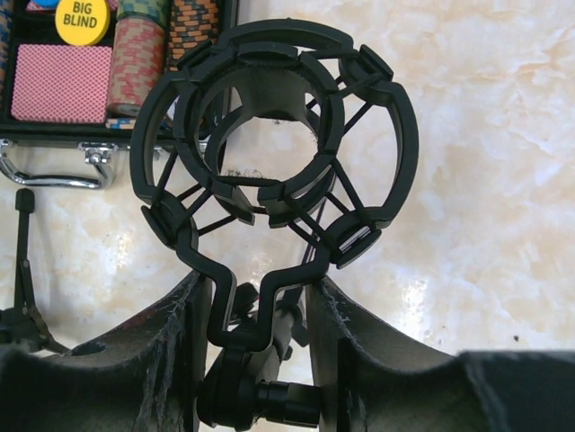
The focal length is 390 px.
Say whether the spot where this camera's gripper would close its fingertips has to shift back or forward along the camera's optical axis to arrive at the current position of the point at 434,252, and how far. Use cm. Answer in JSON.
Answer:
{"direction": "forward", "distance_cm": 15.8}

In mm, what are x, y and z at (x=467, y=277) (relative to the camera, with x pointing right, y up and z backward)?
(138, -47, -303)

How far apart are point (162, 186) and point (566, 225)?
0.304 metres

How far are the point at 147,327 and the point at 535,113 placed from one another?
0.332m

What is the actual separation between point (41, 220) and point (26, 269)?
47 mm

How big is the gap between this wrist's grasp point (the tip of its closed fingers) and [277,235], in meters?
0.170

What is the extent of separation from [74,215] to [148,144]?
0.248m

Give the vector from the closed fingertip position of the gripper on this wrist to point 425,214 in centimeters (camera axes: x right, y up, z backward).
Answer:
(11.8, 2.3, -16.1)

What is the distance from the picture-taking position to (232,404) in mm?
106

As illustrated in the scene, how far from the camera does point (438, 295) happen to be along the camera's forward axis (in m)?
0.303

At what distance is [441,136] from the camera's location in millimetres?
313

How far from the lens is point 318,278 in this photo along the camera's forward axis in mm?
123

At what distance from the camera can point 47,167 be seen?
34.2 centimetres

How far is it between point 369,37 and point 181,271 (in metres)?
0.249

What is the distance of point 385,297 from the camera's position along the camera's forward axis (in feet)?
1.007

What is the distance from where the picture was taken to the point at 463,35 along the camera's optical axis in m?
0.317

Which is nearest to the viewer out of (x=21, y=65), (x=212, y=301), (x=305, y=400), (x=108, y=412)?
(x=108, y=412)

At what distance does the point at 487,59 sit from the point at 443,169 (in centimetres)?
9.5

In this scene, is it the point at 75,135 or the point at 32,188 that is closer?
the point at 75,135

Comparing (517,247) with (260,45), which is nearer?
(260,45)

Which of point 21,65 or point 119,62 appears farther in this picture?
point 21,65

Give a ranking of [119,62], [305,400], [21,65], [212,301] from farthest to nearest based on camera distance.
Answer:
[21,65] → [119,62] → [212,301] → [305,400]

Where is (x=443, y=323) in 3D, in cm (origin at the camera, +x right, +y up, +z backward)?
(11.9, -8.2, -30.1)

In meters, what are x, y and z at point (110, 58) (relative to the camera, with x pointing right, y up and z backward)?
(-0.149, 0.132, -0.319)

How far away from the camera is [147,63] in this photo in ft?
0.972

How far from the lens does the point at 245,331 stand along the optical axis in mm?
120

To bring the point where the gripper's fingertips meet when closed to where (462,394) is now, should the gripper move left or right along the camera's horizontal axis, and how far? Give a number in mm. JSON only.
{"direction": "right", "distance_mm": 27}
